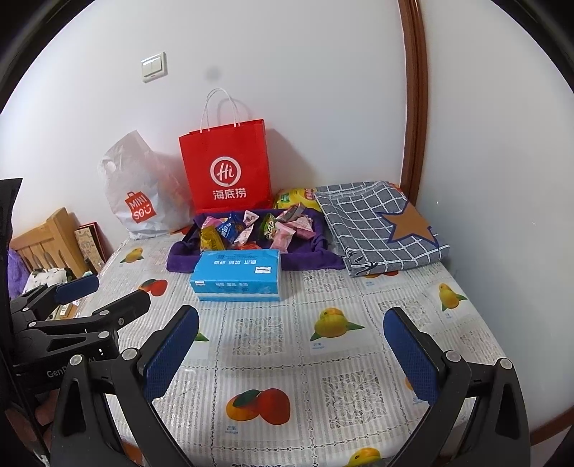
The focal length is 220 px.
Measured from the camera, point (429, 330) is 291 millimetres away.
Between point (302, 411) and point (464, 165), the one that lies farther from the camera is point (464, 165).
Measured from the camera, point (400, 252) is 441 millimetres away.
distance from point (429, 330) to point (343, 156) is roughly 551 millimetres
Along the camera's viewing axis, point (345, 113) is 563 millimetres out.
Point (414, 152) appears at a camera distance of 599 millimetres.
